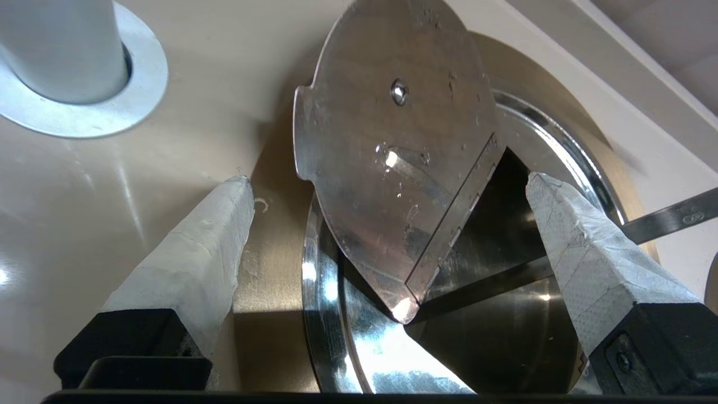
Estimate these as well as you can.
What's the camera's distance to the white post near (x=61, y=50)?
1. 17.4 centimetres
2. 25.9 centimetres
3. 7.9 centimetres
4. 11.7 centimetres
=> 4
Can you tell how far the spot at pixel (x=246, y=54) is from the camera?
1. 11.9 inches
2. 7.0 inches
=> 2
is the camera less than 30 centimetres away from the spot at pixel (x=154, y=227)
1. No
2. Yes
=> 2
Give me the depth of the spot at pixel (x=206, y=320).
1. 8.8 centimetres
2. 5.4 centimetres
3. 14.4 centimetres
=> 1
